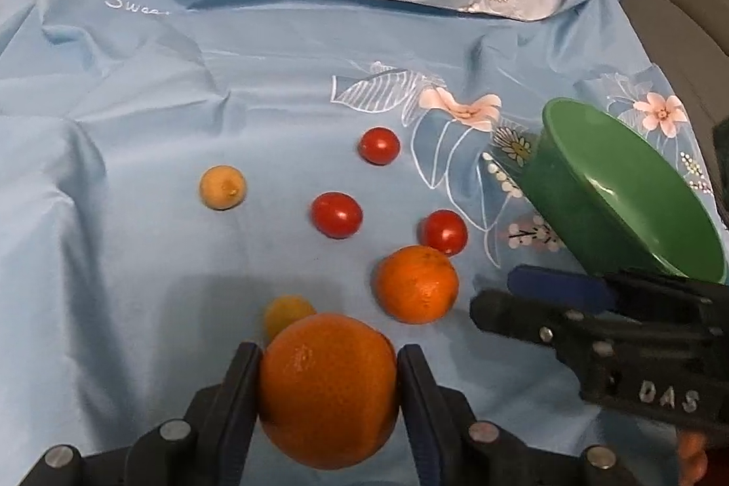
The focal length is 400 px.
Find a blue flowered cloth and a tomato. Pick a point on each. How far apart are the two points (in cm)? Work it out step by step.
Blue flowered cloth: at (25, 279), depth ≈ 15.1 cm
Tomato: at (335, 211), depth ≈ 22.6 cm
Difference in the image plane ≈ 15.3 cm
Depth difference = 22.6 − 15.1 = 7.5 cm
Straight-line distance = √(difference in the image plane² + depth difference²) = √(15.3² + 7.5²) = 17.0 cm
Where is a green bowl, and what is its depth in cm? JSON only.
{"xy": [619, 235], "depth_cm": 19.3}
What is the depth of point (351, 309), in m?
0.210
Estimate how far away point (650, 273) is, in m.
0.171
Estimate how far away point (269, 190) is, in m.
0.248
